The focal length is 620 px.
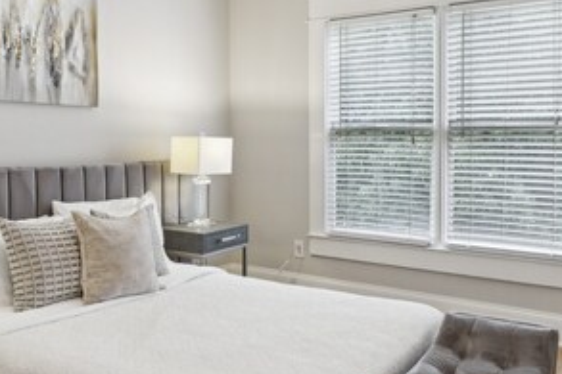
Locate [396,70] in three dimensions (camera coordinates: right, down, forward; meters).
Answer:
(0.81, -0.84, 4.41)

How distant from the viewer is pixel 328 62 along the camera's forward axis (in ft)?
15.4

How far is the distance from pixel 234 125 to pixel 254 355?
3.10 m

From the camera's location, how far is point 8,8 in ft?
11.1

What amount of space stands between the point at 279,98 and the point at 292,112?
17 centimetres

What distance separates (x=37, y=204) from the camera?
351 cm

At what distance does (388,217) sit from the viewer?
455cm

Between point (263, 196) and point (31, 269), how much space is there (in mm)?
2496

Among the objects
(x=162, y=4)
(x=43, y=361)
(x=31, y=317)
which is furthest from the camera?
(x=162, y=4)

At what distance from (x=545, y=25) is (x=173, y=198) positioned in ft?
8.96

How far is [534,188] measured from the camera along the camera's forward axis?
13.1 ft

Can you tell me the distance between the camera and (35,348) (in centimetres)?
235

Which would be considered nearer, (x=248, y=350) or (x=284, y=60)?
(x=248, y=350)

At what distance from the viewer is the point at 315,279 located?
489cm

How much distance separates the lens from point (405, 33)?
4345 millimetres

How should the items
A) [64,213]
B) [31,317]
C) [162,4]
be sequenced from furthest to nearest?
1. [162,4]
2. [64,213]
3. [31,317]

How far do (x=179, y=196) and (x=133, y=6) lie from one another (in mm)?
1417

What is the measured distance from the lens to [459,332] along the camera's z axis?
2.55 meters

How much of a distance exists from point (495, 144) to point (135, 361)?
2786 mm

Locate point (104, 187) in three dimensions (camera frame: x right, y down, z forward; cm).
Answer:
(-113, -1, 392)

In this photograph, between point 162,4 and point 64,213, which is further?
point 162,4

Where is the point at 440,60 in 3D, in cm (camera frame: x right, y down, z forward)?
(106, -86, 422)
